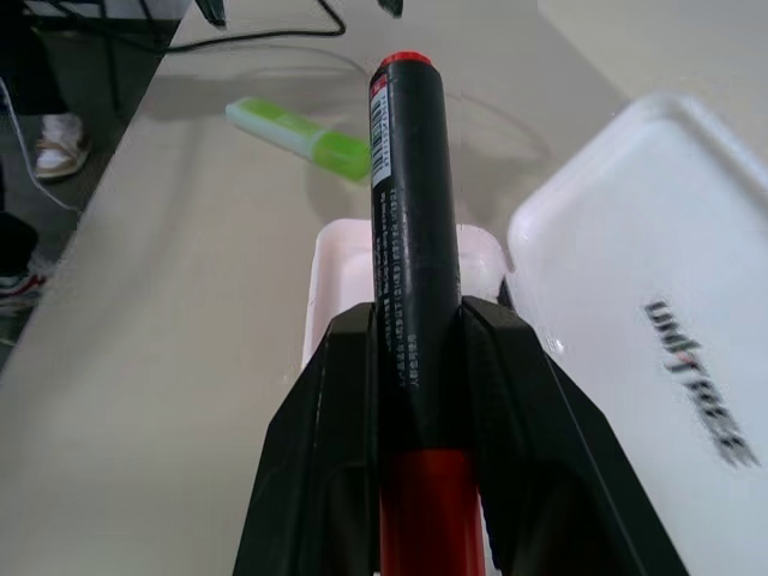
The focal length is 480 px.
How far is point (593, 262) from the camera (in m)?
0.18
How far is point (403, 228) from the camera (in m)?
0.10
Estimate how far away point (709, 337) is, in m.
0.14
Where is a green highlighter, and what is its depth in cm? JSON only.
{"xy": [340, 153], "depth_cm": 28.4}
